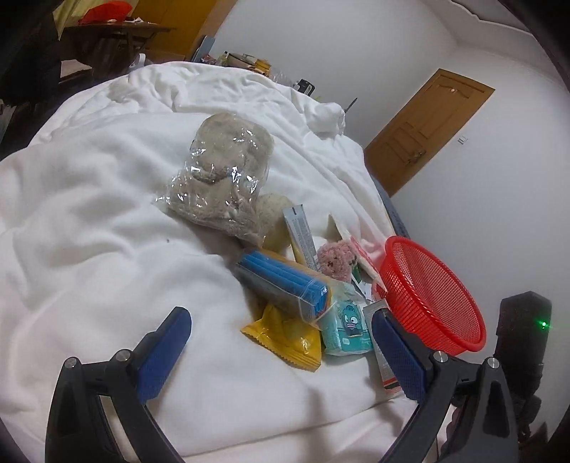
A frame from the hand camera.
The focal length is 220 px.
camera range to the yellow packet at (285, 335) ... 6 inches.
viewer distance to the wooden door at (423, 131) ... 66 inches.
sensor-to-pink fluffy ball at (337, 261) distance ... 9 inches.
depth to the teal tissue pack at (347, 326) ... 7 inches.
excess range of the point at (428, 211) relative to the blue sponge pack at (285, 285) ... 53 inches.
